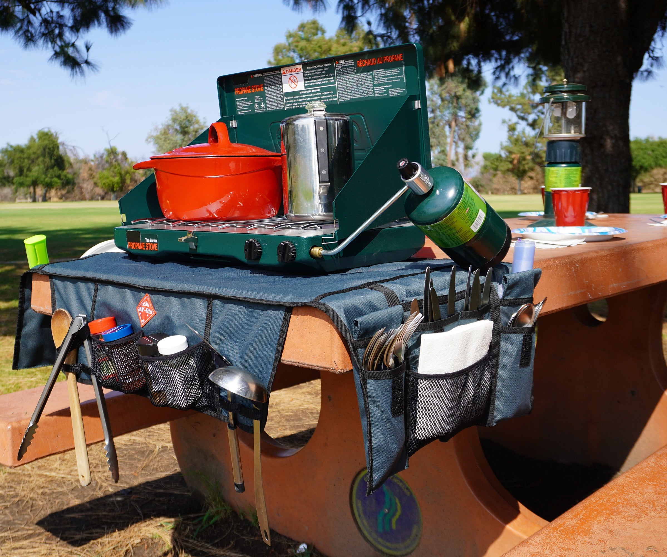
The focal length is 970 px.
Let me know the length of the red pot lid at column 213, row 148.
a) 13 cm b) 125 cm c) 59 cm d) 28 cm
-> d)
Figure out the length of the metal tongs at column 66, row 346.
a) 11 cm b) 30 cm c) 6 cm d) 18 cm
-> b)
Which one is physically bigger: the metal ladle at column 253, row 394, or the wooden spoon at column 73, row 394?
a) the wooden spoon b) the metal ladle
-> a)
What's the distance between the metal tongs at column 66, row 346 and the metal ladle at column 253, row 394?
a) 44 cm b) 20 cm
-> a)
Roughly how long would you say the green camping lantern at column 563, row 139 is?
a) 37 cm b) 22 cm
-> a)
